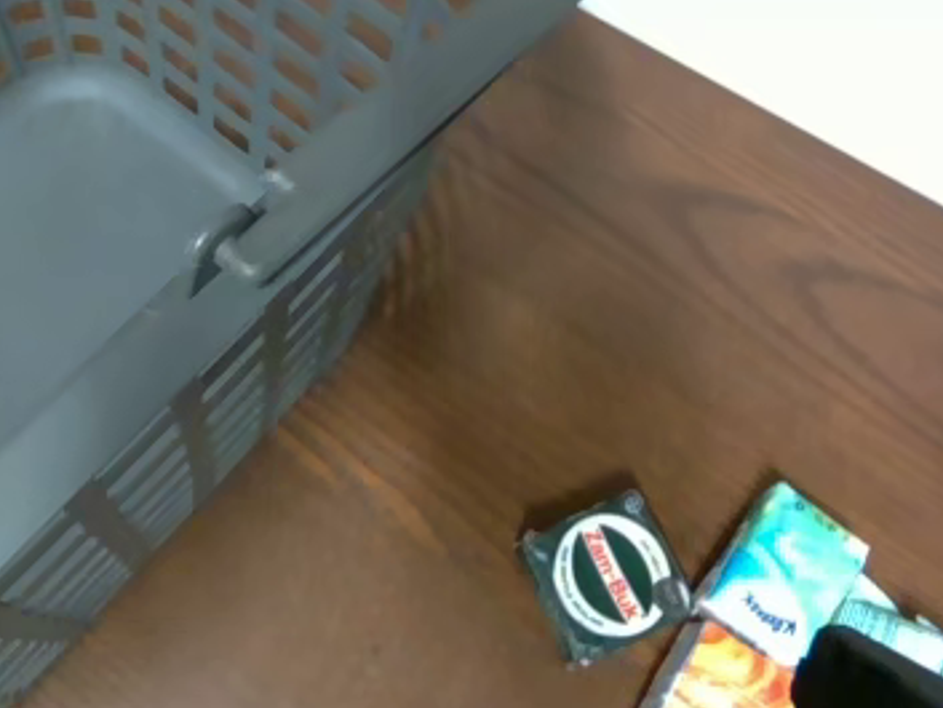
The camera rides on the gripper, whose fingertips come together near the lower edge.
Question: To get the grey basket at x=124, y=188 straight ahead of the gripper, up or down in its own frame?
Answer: down

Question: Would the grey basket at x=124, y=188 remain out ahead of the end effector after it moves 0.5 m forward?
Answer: no

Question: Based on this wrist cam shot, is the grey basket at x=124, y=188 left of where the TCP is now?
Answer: yes

